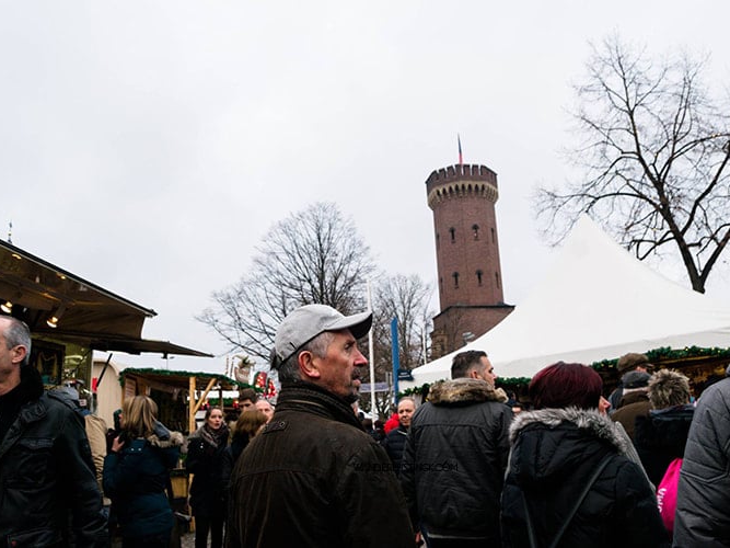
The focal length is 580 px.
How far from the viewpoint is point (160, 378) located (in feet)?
46.9

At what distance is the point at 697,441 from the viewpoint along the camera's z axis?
6.97 ft

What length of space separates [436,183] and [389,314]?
18.9 meters

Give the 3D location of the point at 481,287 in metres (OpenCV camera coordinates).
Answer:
(10.18, 1.20, 50.80)

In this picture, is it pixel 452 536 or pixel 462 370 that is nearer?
pixel 452 536

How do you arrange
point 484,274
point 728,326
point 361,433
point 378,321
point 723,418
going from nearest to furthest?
point 361,433
point 723,418
point 728,326
point 378,321
point 484,274

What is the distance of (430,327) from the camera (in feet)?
136

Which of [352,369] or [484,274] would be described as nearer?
[352,369]

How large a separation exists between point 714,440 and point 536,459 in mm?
631

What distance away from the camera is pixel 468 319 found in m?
49.3

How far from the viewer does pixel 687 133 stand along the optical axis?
1690 cm

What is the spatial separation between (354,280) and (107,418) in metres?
17.3

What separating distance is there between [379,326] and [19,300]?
32.1 meters

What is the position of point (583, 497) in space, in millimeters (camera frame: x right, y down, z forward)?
(811, 825, 2136)

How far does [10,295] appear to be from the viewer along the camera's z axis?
5.04 meters

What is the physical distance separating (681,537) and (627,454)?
12.8 inches

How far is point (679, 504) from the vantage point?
215 cm

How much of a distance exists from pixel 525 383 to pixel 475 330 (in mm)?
39907

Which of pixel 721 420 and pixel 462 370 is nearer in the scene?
pixel 721 420

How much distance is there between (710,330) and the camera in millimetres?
8074

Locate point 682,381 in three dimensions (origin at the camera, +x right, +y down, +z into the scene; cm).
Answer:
(179, 61, 324)

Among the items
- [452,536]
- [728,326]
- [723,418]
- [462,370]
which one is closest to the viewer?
[723,418]

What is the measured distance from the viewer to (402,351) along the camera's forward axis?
130 feet
